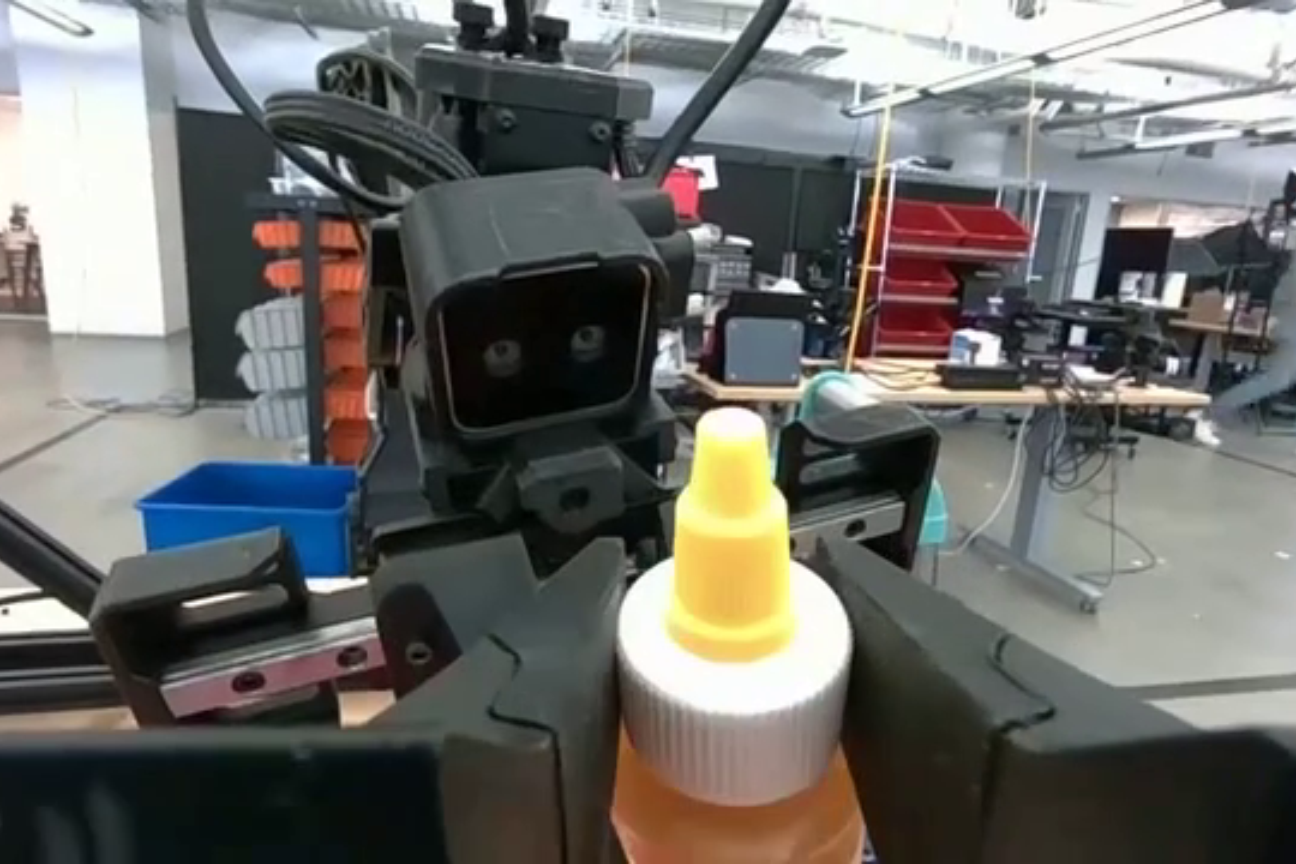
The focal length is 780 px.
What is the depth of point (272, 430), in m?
2.529
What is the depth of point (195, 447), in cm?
347.4
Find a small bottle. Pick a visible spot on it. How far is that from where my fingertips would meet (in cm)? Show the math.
Where the fingertips would meet: at (715, 568), depth ≈ 10.9 cm
Small bottle: at (735, 790), depth ≈ 8.0 cm
Forward = object depth − fingertip depth = 8.0 − 10.9 = -2.9 cm
Right of the fingertips ≈ -0.1 cm
Down from the fingertips ≈ 1.8 cm
Total distance = √(forward² + right² + down²) = √((-2.9)² + (-0.1)² + 1.8²) = 3.4 cm
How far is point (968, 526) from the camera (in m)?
3.289
